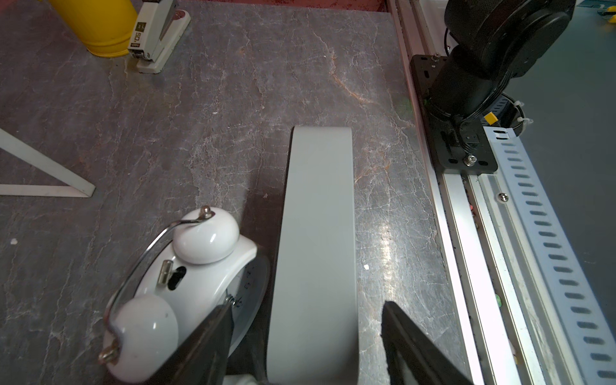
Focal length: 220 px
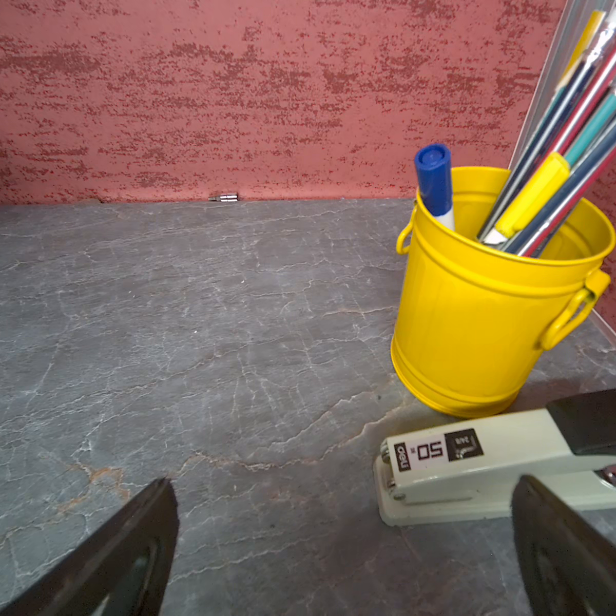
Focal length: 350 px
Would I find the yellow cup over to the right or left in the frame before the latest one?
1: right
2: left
2
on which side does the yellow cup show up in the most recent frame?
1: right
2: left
1
